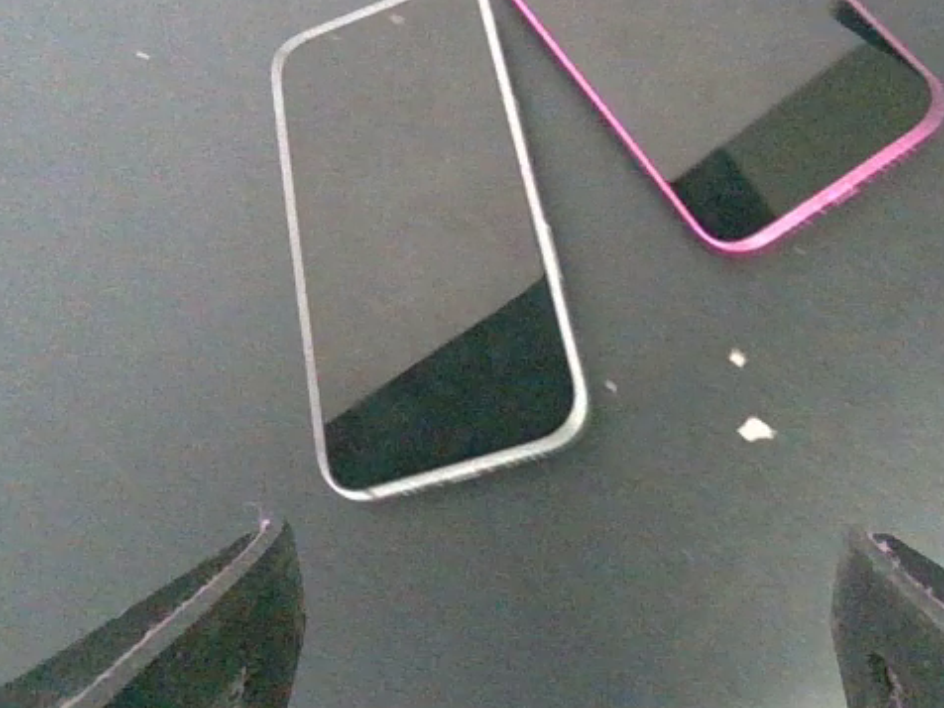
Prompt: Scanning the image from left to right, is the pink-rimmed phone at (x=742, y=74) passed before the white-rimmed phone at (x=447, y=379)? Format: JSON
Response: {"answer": "no"}

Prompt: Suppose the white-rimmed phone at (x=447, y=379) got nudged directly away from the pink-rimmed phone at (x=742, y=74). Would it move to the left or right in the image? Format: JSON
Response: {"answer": "left"}

